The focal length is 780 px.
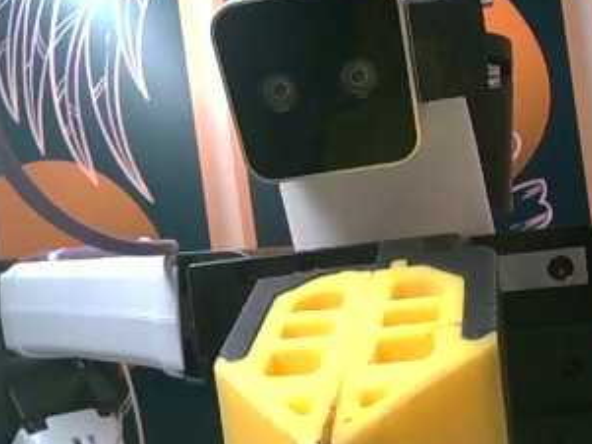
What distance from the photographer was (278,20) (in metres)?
0.174

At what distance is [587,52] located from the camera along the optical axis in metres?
0.725

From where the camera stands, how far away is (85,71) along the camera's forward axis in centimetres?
76.5

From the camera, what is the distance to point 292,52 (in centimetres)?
17.6

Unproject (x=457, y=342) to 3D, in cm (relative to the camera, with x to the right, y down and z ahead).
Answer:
(2.7, 2.0, 12.8)

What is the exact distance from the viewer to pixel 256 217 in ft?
2.412

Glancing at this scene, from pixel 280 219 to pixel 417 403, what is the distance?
2.029ft

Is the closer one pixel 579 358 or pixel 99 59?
pixel 579 358

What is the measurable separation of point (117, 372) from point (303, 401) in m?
0.404

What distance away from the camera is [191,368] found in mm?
345

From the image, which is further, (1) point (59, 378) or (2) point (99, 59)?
(2) point (99, 59)

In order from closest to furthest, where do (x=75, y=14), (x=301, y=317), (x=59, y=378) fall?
(x=301, y=317) < (x=59, y=378) < (x=75, y=14)

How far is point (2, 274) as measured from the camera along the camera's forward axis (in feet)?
1.508

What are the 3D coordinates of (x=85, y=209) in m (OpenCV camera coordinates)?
(-0.201, -0.011, 0.751)

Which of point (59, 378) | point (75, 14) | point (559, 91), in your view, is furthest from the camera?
point (75, 14)

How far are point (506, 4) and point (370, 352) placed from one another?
666mm

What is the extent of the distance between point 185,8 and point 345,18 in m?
0.621

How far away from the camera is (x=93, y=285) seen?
1.298 ft

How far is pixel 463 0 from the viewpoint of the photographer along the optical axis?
17.4cm

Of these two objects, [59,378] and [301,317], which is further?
[59,378]

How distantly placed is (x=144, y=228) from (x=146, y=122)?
0.100 m

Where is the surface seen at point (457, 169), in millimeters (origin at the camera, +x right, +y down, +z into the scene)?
(40, -12, 194)

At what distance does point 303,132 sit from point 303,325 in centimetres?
5.4
